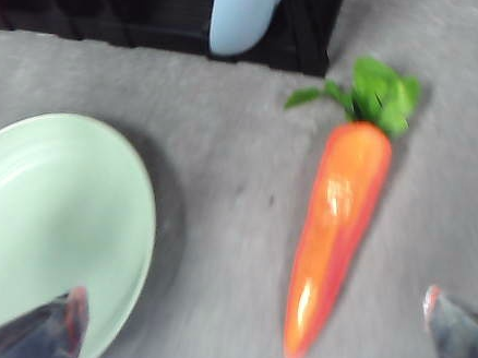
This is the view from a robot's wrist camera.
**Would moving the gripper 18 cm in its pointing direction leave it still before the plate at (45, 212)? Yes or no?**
Yes.

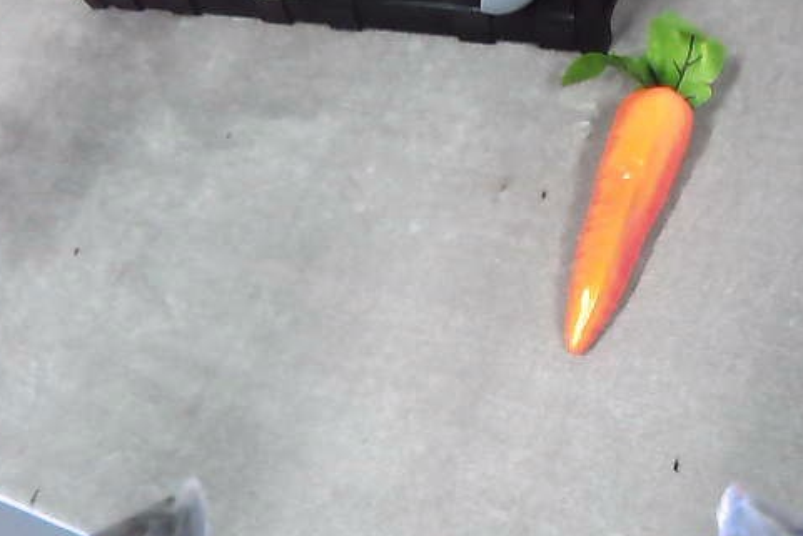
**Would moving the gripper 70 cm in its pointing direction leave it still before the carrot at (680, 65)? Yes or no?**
No.

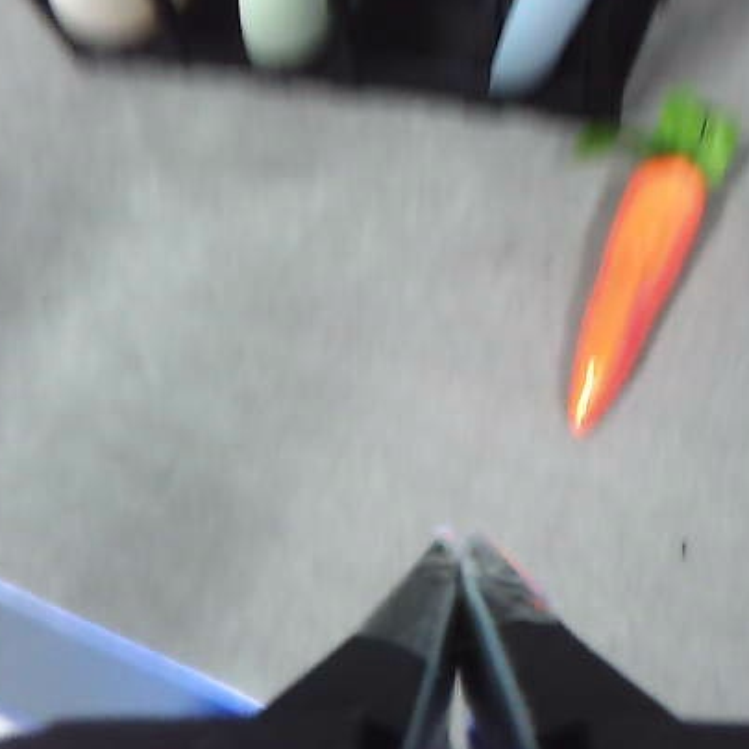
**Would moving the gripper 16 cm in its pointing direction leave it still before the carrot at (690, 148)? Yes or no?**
Yes.

